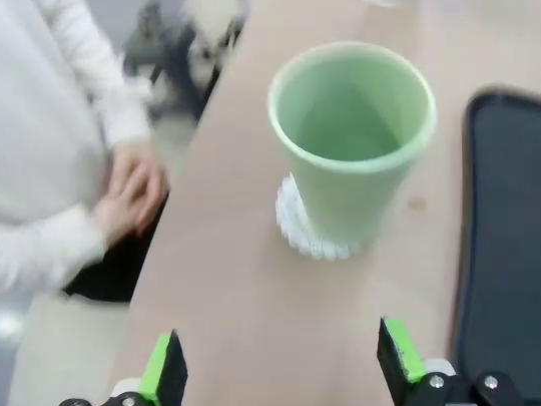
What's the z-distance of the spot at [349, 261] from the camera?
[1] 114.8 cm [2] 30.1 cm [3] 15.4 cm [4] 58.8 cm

[2]

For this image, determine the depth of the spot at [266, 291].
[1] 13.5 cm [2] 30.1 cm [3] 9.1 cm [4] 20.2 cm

[2]

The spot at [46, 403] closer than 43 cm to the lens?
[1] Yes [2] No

[2]

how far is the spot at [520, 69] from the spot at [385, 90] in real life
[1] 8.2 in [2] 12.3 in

[2]

